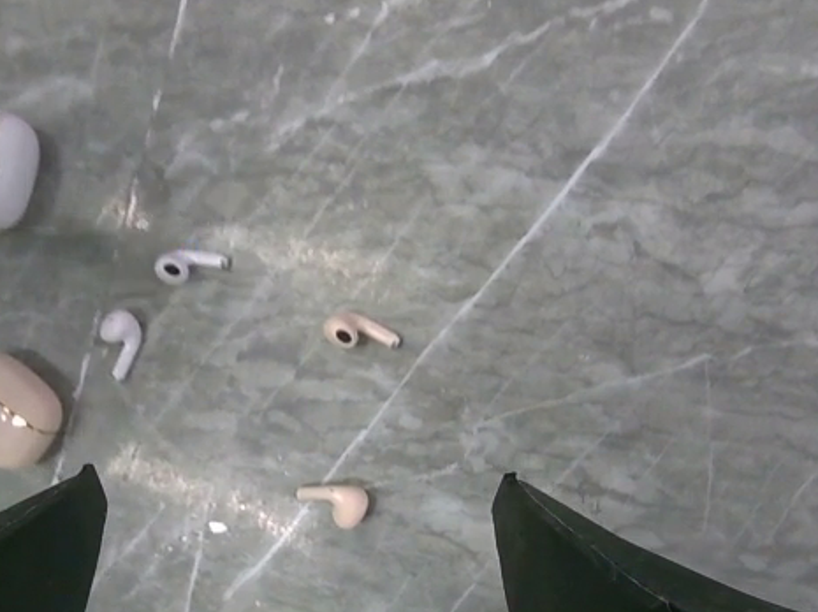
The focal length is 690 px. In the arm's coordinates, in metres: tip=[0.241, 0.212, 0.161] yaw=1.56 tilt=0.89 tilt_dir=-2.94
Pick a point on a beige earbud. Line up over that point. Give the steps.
Beige earbud: pixel (345, 327)
Spot straight below the gripper: (398, 449)
Error right in the picture: about -0.020 m
Error up in the picture: about 0.051 m
Picture right, in the arm's axes = (cos(yaw), sin(yaw)) = (cos(1.56), sin(1.56)) = (0.011, 1.000)
Picture up, in the arm's axes = (-sin(yaw), cos(yaw)) = (-1.000, 0.011)
Move = error right * picture right + error up * picture up = -0.020 * (0.011, 1.000) + 0.051 * (-1.000, 0.011) = (-0.051, -0.019) m
New position = tip + move = (0.241, 0.212) + (-0.051, -0.019) = (0.190, 0.193) m
Length of the move = sqrt((-0.051)^2 + (-0.019)^2) = 0.054 m
Lined up already (within 0.02 m)? 0.054 >= 0.02, so no
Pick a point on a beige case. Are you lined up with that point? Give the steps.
Beige case: pixel (0, 410)
Spot straight below the gripper: (398, 449)
Error right in the picture: about -0.174 m
Error up in the picture: about 0.016 m
Picture right, in the arm's axes = (cos(yaw), sin(yaw)) = (cos(1.56), sin(1.56)) = (0.011, 1.000)
Picture up, in the arm's axes = (-sin(yaw), cos(yaw)) = (-1.000, 0.011)
Move = error right * picture right + error up * picture up = -0.174 * (0.011, 1.000) + 0.016 * (-1.000, 0.011) = (-0.018, -0.174) m
New position = tip + move = (0.241, 0.212) + (-0.018, -0.174) = (0.223, 0.038) m
Length of the move = sqrt((-0.018)^2 + (-0.174)^2) = 0.175 m
Lined up (within 0.02 m)? 0.175 >= 0.02, so no
